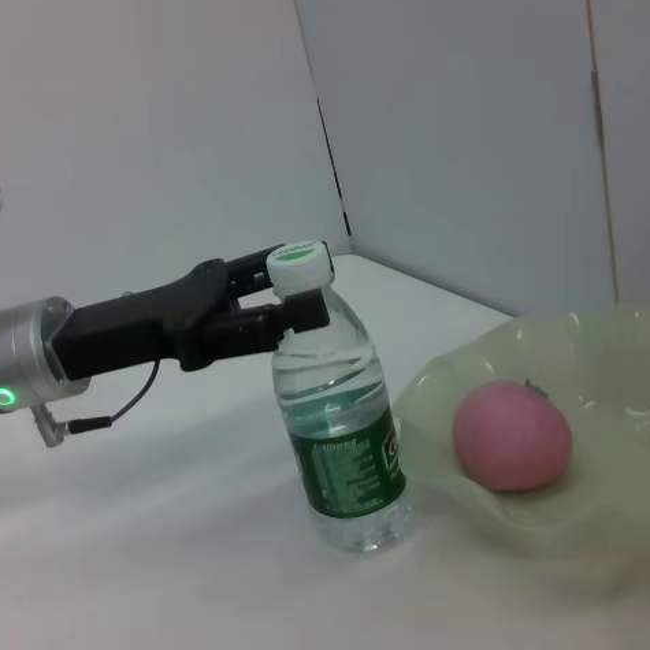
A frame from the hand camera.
the pink peach at (512,435) → the green fruit plate at (615,355) length (centimetres): 11
the pink peach_width (centimetres): 6
